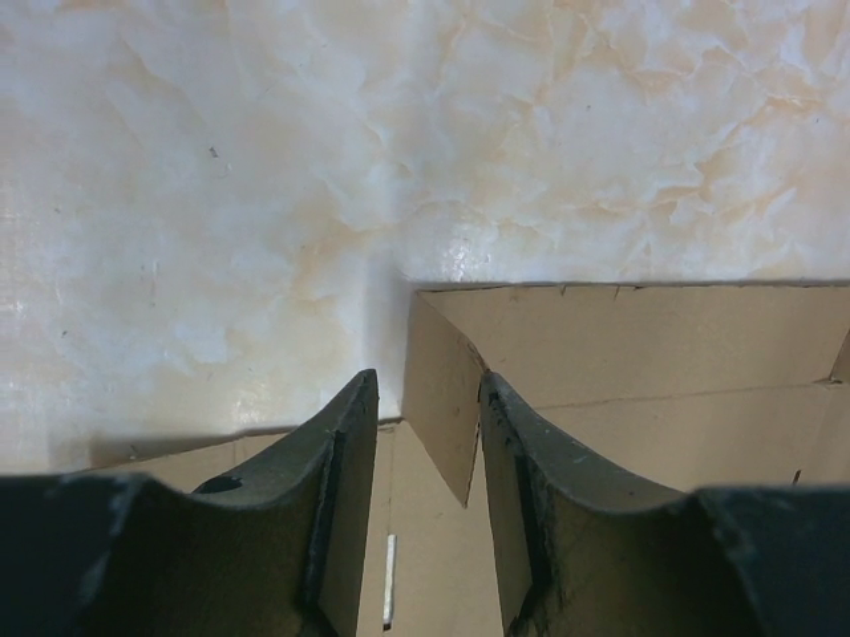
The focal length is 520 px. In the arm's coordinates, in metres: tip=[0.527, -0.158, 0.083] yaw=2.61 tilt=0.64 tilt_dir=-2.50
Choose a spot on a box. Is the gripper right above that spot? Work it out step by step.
Box: at (697, 385)
Spot straight below the gripper: (393, 325)
Offset right in the picture: about 0.159 m
Offset up in the picture: about -0.048 m
Picture right, in the arm's axes = (cos(yaw), sin(yaw)) = (cos(2.61), sin(2.61)) = (-0.862, 0.507)
Picture up, in the arm's axes = (-sin(yaw), cos(yaw)) = (-0.507, -0.862)
Move = offset right * picture right + offset up * picture up = 0.159 * (-0.862, 0.507) + (-0.048) * (-0.507, -0.862) = (-0.113, 0.122) m
New position = tip + move = (0.527, -0.158) + (-0.113, 0.122) = (0.414, -0.036) m
Length of the move = sqrt((-0.113)^2 + 0.122^2) = 0.166 m
Lined up (within 0.02 m)? 0.166 >= 0.02, so no
